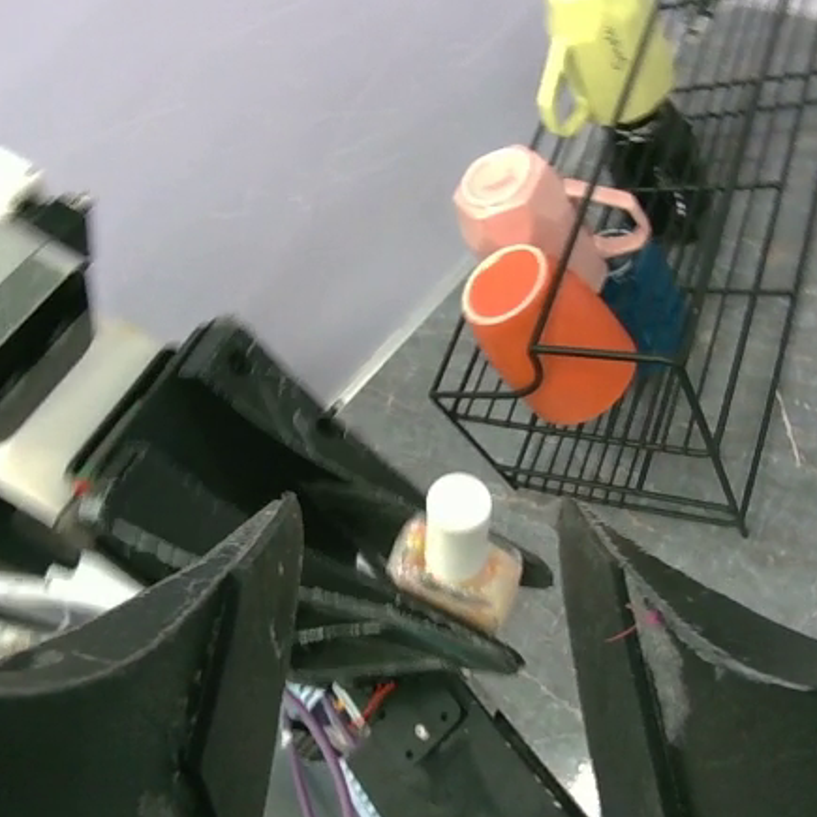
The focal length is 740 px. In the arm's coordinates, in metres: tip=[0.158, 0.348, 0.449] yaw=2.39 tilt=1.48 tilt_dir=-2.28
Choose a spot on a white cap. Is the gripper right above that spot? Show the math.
White cap: pixel (457, 498)
Where the gripper would land: (746, 787)
Error right in the picture ≈ -0.004 m
Error up in the picture ≈ 0.016 m
Picture right, in the arm's axes = (cos(yaw), sin(yaw)) = (cos(2.39), sin(2.39)) = (-0.731, 0.683)
Picture up, in the arm's axes = (-sin(yaw), cos(yaw)) = (-0.683, -0.731)
Move = error right × picture right + error up × picture up = -0.004 × (-0.731, 0.683) + 0.016 × (-0.683, -0.731) = (-0.008, -0.014) m
Target = tip + move = (0.158, 0.348) + (-0.008, -0.014) = (0.150, 0.334) m
Length of the move = √((-0.008)² + (-0.014)²) = 0.016 m
Lined up (within 0.02 m)? 0.016 < 0.02, so yes
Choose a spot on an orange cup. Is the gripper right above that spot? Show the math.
Orange cup: pixel (504, 295)
Where the gripper would land: (746, 787)
Error right in the picture ≈ -0.046 m
Error up in the picture ≈ 0.234 m
Picture right, in the arm's axes = (cos(yaw), sin(yaw)) = (cos(2.39), sin(2.39)) = (-0.731, 0.683)
Picture up, in the arm's axes = (-sin(yaw), cos(yaw)) = (-0.683, -0.731)
Move = error right × picture right + error up × picture up = -0.046 × (-0.731, 0.683) + 0.234 × (-0.683, -0.731) = (-0.126, -0.202) m
Target = tip + move = (0.158, 0.348) + (-0.126, -0.202) = (0.032, 0.146) m
Length of the move = √((-0.126)² + (-0.202)²) = 0.238 m
Lined up (within 0.02 m)? 0.238 ≥ 0.02, so no
